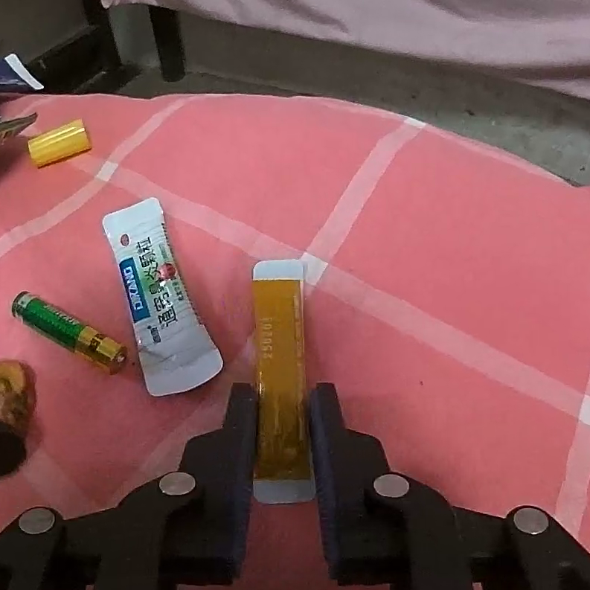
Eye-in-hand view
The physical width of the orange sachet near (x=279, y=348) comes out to 1.3 cm.
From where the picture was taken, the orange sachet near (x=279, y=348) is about 12.4 cm away.
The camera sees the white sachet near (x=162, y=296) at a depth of 14.1 cm.
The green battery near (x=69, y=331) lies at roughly 12.6 cm from the camera.
